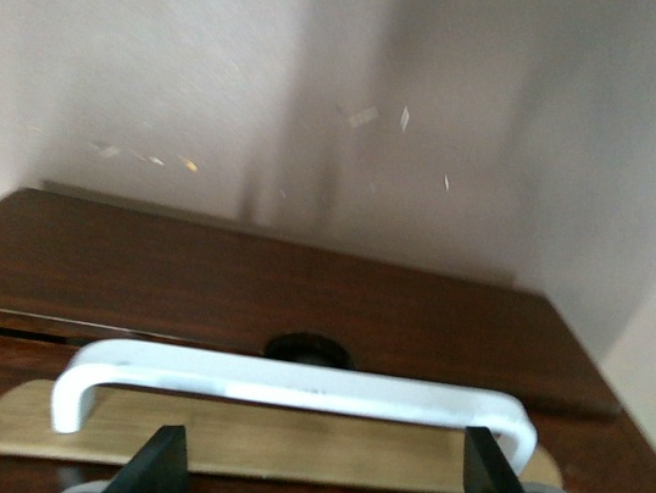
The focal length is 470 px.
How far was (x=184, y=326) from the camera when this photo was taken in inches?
7.98

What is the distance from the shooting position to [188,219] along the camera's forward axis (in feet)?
0.955

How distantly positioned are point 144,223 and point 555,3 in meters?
0.247

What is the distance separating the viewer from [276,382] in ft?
0.498

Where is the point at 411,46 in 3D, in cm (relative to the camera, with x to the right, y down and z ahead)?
(4.4, -10.4, 24.7)

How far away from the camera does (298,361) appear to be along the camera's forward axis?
0.202 meters

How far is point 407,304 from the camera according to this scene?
0.854 ft

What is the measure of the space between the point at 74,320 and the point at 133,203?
0.362ft

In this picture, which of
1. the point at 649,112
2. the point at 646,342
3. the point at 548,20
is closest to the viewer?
the point at 548,20

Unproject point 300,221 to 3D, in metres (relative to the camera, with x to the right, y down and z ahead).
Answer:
(-0.017, -0.015, 0.294)

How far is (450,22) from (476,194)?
3.90 inches

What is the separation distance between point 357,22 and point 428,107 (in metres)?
0.059

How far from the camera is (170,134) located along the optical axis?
0.876 ft

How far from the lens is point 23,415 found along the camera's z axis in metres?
0.156

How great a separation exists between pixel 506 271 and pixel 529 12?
6.21 inches

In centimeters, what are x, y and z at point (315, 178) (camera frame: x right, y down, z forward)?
(-0.7, -4.0, 28.1)

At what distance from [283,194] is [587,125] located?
0.599ft

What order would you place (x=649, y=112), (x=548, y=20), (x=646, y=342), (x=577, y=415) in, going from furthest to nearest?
(x=646, y=342) > (x=649, y=112) > (x=548, y=20) > (x=577, y=415)

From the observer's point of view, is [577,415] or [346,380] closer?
[346,380]

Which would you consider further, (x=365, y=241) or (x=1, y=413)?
(x=365, y=241)

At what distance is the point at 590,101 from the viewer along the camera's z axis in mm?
261

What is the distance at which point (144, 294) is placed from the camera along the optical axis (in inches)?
8.44

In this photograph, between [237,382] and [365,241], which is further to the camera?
[365,241]
